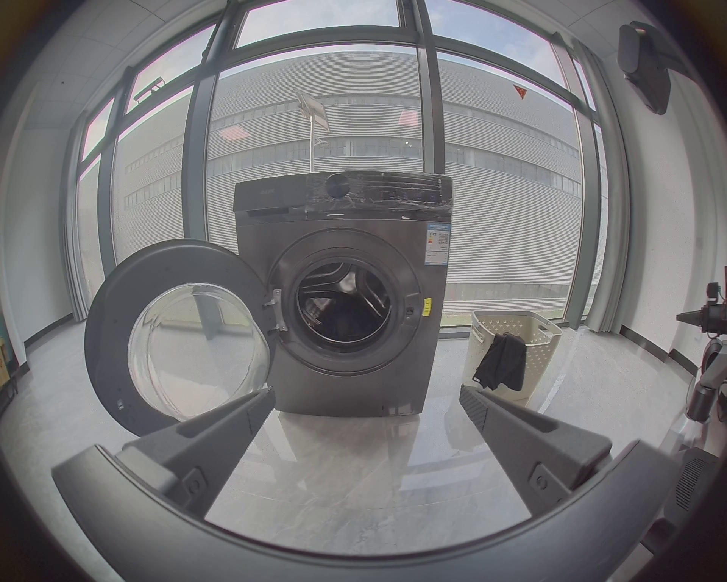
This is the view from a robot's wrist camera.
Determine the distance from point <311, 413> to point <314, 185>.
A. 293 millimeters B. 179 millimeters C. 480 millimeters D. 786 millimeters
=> D
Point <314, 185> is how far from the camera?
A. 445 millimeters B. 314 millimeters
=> A
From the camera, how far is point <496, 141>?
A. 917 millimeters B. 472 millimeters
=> A
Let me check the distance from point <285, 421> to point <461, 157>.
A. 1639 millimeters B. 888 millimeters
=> A
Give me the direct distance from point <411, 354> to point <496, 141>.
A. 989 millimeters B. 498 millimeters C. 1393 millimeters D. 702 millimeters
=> C
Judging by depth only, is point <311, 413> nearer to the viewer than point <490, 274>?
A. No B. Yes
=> B
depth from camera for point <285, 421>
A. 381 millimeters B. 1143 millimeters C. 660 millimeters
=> C
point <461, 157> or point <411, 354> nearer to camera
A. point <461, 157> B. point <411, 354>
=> B
